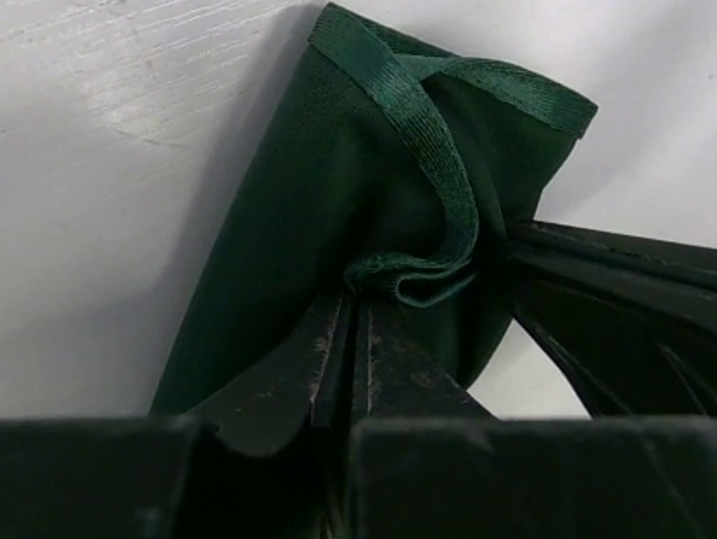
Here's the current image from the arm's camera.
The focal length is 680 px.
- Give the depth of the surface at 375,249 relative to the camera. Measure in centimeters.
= 14.1
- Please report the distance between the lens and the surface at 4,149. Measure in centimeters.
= 10.9
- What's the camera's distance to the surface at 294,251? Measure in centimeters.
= 13.6
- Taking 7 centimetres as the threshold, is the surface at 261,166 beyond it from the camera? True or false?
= True
